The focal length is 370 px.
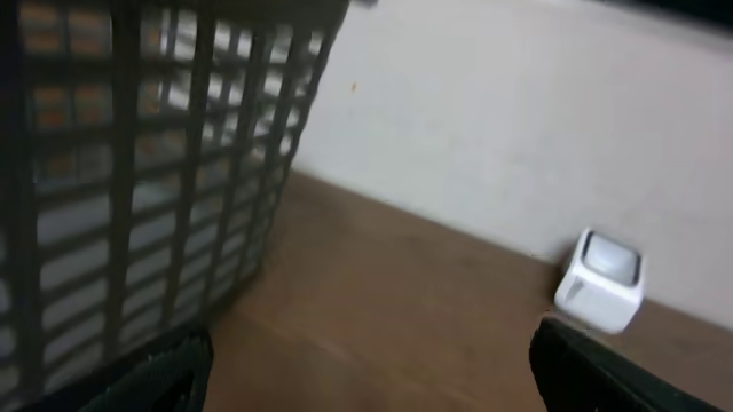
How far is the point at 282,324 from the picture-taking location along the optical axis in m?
0.335

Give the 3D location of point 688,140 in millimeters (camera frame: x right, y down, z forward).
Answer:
(443, -92, 510)

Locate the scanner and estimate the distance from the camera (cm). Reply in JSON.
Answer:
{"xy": [597, 280], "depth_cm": 47.1}

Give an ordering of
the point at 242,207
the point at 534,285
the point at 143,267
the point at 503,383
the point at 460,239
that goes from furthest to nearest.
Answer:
1. the point at 460,239
2. the point at 534,285
3. the point at 503,383
4. the point at 242,207
5. the point at 143,267

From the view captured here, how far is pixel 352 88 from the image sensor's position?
602 mm

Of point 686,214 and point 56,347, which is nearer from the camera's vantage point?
point 56,347

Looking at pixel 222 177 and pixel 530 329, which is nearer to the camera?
pixel 222 177

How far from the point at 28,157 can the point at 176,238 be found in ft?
0.317

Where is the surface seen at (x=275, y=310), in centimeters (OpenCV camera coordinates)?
(-8.8, 9.8, 34.7)

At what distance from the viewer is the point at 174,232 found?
198mm

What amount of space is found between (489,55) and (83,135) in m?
0.528

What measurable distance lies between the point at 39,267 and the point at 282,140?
15.5 centimetres

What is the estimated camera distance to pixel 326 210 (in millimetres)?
549

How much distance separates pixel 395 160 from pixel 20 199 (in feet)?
1.771

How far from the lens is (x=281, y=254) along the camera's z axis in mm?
423

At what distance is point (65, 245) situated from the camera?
0.139 m

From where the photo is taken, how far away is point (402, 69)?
22.50 inches

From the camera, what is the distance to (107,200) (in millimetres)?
147
